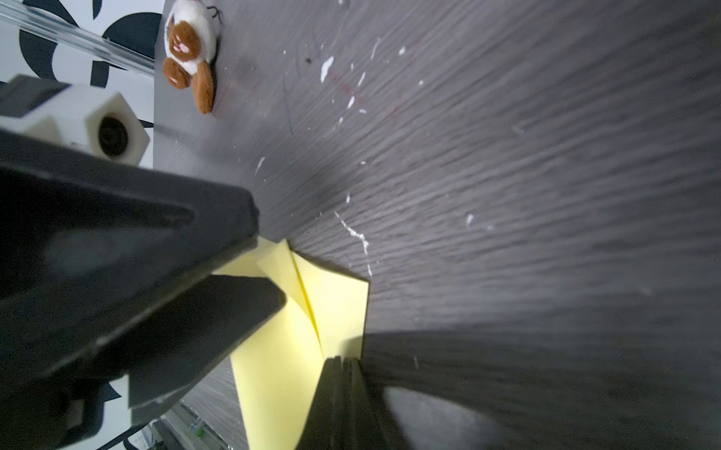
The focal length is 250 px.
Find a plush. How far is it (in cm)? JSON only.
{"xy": [189, 25], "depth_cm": 22.6}
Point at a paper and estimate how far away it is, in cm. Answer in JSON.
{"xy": [314, 330], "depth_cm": 10.8}
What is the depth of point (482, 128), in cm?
6.7
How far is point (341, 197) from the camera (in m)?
0.106
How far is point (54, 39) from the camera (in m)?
0.578
